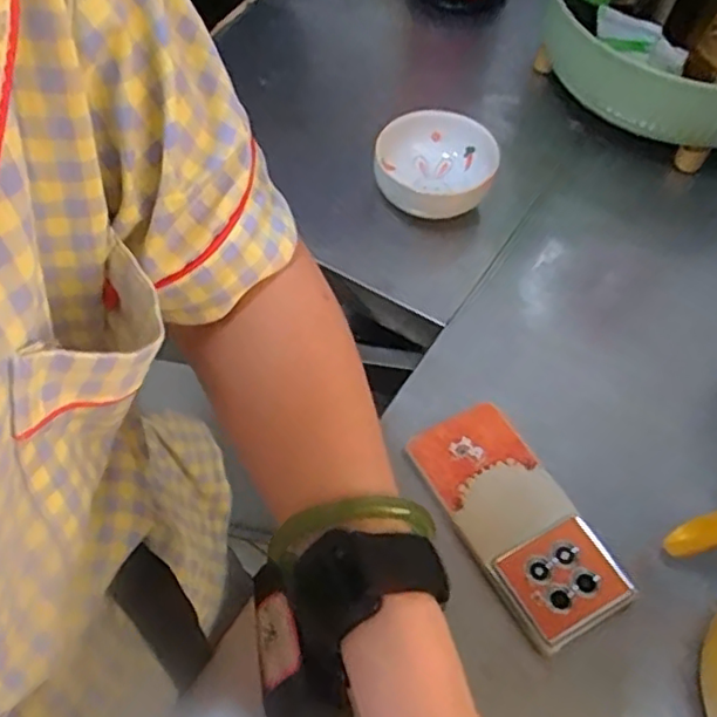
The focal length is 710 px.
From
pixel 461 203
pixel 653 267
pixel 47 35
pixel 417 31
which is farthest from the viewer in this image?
pixel 417 31

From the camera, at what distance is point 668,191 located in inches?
26.82

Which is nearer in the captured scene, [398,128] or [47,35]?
[47,35]

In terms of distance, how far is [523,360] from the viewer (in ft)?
2.204

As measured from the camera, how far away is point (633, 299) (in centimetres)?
67.0

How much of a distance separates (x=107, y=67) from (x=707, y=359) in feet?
1.851

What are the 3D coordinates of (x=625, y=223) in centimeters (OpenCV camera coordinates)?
(24.6, -12.4, 68.9)

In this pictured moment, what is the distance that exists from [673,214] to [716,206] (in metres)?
0.036

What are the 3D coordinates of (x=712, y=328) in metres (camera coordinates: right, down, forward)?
(0.302, -0.024, 0.635)

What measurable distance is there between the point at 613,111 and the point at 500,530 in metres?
0.399

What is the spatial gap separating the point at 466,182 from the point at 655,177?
7.22 inches

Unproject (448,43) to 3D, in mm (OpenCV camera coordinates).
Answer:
(96, -344, 807)

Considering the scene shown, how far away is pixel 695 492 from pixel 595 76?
0.359 meters

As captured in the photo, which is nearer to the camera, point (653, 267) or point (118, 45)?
point (118, 45)

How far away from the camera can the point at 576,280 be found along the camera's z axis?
687 millimetres

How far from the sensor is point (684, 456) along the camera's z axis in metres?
0.606

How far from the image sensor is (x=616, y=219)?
693mm

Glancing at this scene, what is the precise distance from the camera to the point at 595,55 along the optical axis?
62.1 centimetres

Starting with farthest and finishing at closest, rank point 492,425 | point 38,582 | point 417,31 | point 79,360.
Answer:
point 417,31, point 492,425, point 38,582, point 79,360

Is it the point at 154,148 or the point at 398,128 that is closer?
the point at 154,148

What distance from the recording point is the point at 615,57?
607mm

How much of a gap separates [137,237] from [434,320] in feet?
1.122

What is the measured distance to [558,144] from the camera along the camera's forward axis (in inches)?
28.86
